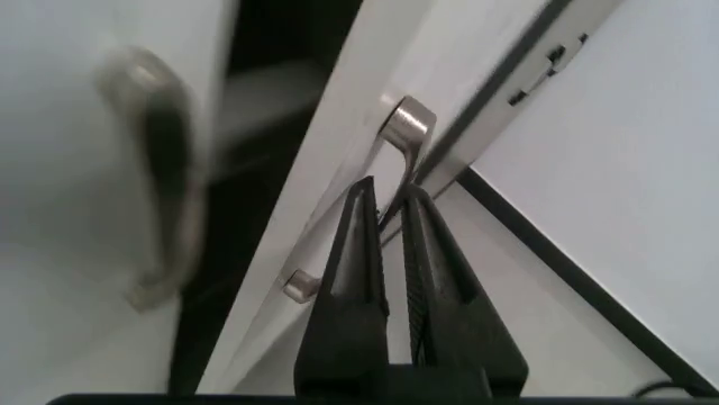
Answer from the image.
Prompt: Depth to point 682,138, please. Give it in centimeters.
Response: 77.2

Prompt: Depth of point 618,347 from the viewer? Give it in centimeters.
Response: 104.8

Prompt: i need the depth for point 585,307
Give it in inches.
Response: 43.2

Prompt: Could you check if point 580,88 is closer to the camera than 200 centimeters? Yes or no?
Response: Yes

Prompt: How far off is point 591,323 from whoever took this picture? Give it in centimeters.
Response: 107.1

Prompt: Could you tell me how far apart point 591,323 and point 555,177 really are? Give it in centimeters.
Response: 46.8

